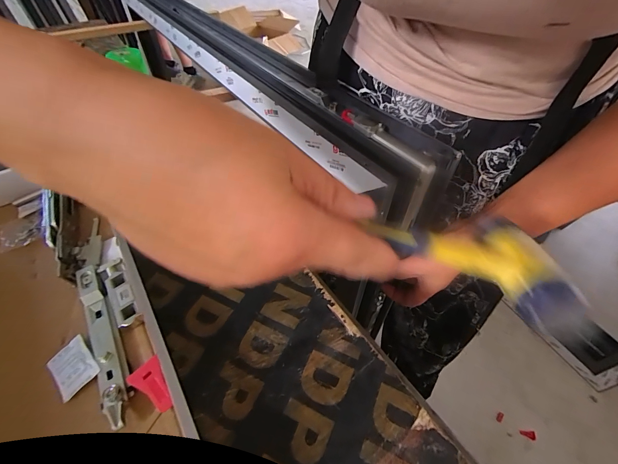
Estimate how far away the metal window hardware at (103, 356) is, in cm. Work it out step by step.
Endpoints: (90, 265), (122, 427)
Actual size ≈ 12.1 cm
Apparent size = sqrt((122 - 90)^2 + (427 - 265)^2) = 165 px
Focal length ≈ 290 px
Depth = focal length * actual size / apparent size = 290 * 12.1 / 165 = 21.3 cm
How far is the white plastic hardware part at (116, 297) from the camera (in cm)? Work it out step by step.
Endpoints: (108, 262), (129, 325)
Actual size ≈ 5.4 cm
Apparent size = sqrt((129 - 108)^2 + (325 - 262)^2) = 66 px
Depth = focal length * actual size / apparent size = 290 * 5.4 / 66 = 23.7 cm
